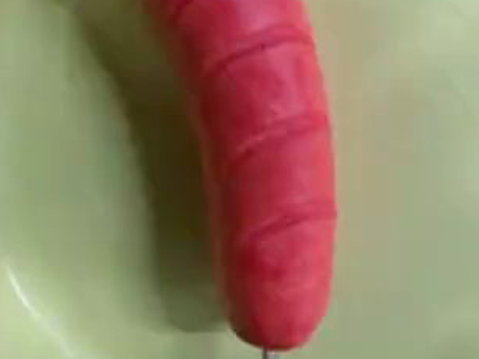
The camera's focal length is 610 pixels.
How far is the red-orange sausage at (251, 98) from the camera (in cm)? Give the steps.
Actual size ≈ 2.6 cm
Edges: (193, 115), (322, 78)
Size in the image = √((322 − 193)² + (115 − 78)²) = 134 px
Depth = focal length × actual size / size in the image = 610 × 2.6 / 134 = 11.8 cm
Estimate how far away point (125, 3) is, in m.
0.129
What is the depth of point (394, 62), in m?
0.138
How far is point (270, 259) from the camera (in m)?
0.118
